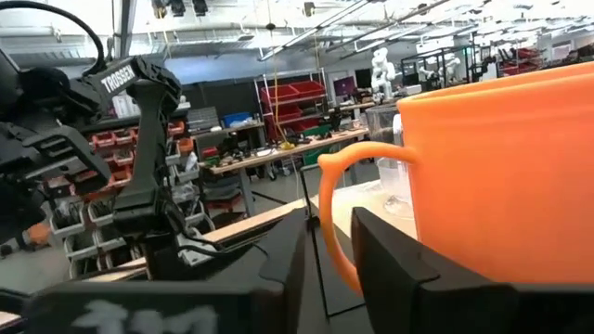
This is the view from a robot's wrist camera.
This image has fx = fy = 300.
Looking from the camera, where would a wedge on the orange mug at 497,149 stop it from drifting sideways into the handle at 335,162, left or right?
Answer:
left
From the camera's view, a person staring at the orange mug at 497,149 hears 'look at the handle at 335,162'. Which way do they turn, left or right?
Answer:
left
